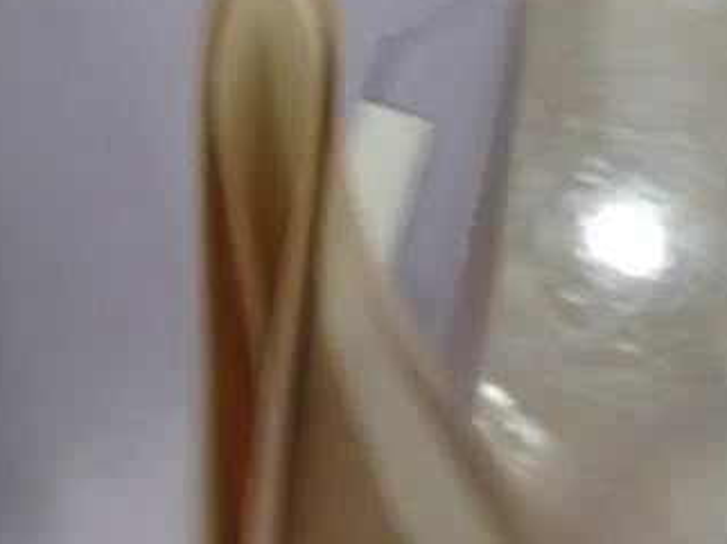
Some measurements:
Question: In this picture, how far from the camera is the envelope @ [25, 434]? No need to be exact. Say it as you would aloud.
Answer: two hundred three millimetres

Question: Give me the range from the camera to the point at [98, 156]. No need to be exact. Say it as you would aloud.
Answer: two hundred eight millimetres

Question: How far from the camera would you say the letter @ [283, 434] is? No need to be exact. Say it as you would aloud.
Answer: one hundred ninety millimetres

Question: i need the depth for the point at [287, 524]
No need to be exact. Say it as you would aloud.
Answer: one hundred eighty-eight millimetres

Question: Looking at this photo, what's the depth of the point at [204, 211]? No need to be exact. Say it as you would aloud.
Answer: two hundred two millimetres

Question: What is the distance between the camera and the point at [660, 292]? No need to be exact. Say it as you would aloud.
Answer: one hundred eighty-five millimetres

Question: How far back from the lens is the point at [64, 366]? No need to be exact. Say it as you would aloud.
Answer: two hundred three millimetres

